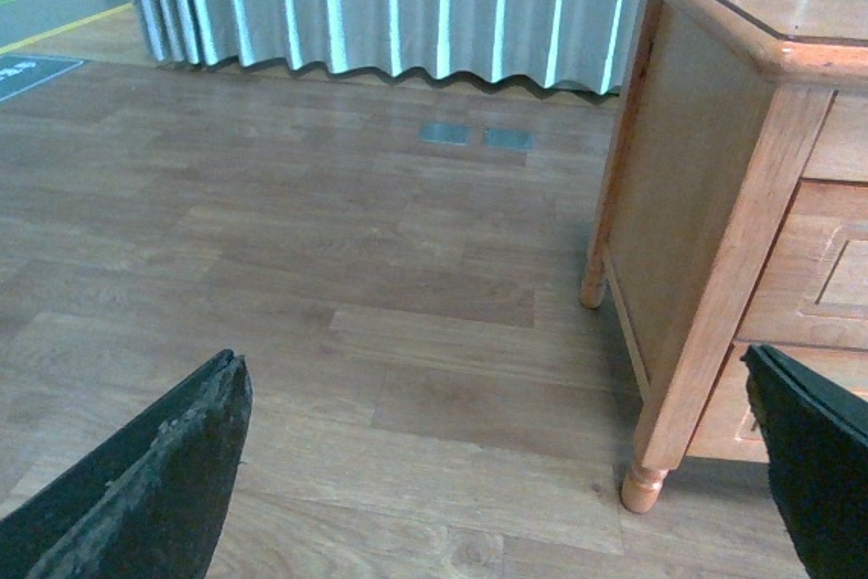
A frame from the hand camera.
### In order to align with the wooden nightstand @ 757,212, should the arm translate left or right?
right

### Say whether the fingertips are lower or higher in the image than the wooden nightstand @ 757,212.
lower

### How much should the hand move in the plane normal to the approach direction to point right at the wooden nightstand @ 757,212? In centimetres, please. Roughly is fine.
right 23, down 13

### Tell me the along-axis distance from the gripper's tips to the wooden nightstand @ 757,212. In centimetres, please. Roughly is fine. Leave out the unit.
32

